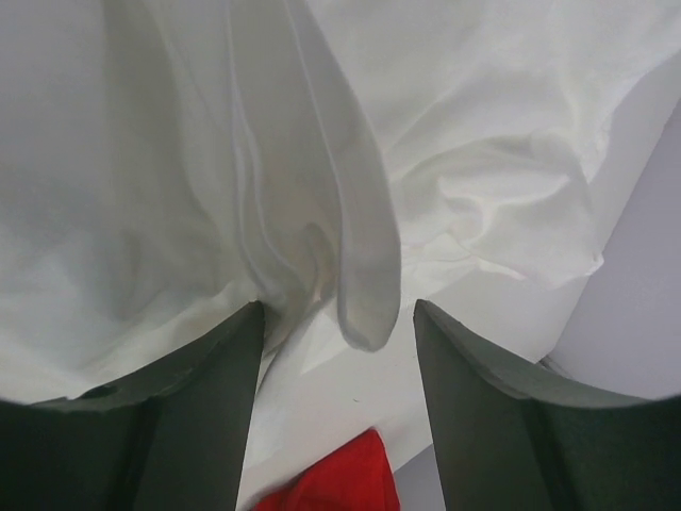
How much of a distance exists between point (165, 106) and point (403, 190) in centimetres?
10.1

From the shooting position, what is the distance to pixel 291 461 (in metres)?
0.359

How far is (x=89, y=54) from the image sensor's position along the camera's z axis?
107 millimetres

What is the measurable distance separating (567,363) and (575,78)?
1.867 ft

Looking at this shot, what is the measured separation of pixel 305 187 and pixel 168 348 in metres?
0.085

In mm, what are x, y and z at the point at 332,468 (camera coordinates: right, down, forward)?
(-9, 198, 394)

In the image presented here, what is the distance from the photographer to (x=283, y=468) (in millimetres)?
359

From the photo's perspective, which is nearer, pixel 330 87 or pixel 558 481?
pixel 558 481

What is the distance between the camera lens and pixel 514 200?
215 millimetres

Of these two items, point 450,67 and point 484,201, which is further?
point 484,201

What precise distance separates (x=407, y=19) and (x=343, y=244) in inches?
3.37

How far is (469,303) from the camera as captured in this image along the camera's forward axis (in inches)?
14.40

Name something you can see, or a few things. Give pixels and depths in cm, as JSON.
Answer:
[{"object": "white t-shirt", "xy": [356, 256], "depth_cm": 14.9}]

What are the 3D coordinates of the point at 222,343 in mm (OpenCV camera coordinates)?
(-30, 20, 103)

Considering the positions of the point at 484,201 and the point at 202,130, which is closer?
the point at 202,130

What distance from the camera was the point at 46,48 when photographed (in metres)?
0.101

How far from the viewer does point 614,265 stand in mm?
505

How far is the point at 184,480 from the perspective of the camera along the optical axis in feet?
0.249
